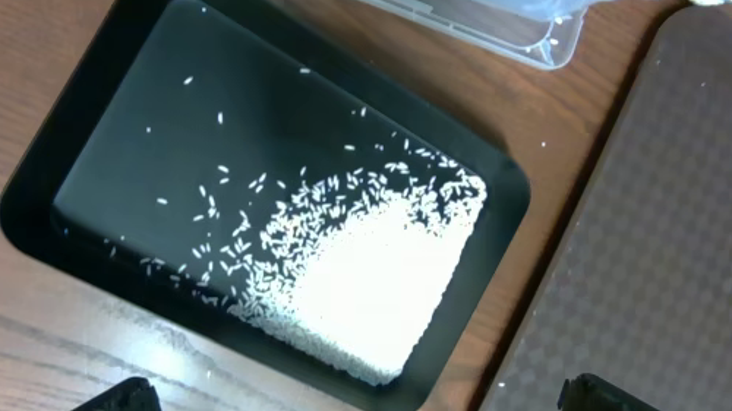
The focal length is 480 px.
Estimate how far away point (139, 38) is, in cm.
29.0
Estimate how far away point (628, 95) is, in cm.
36.9
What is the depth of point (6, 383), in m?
0.29
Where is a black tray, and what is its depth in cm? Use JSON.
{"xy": [95, 259], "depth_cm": 29.3}
